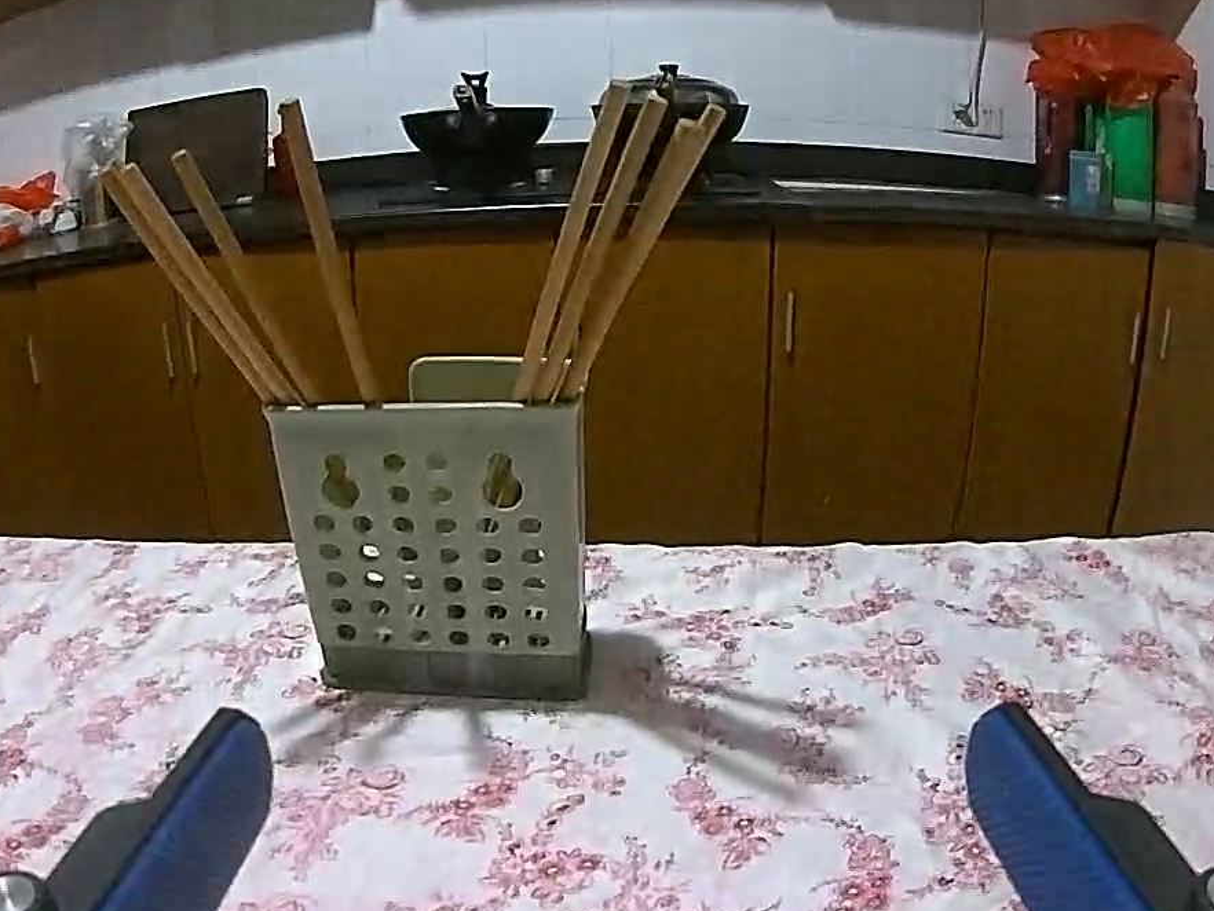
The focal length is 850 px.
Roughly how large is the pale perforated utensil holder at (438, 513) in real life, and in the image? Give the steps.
Actual size ~ 15.7 cm
Edges: (422, 359), (430, 692)
Apparent size = sqrt((430 - 422)**2 + (692 - 359)**2) = 333 px
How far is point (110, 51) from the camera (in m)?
1.769
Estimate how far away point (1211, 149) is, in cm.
158.5
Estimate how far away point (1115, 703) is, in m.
0.359
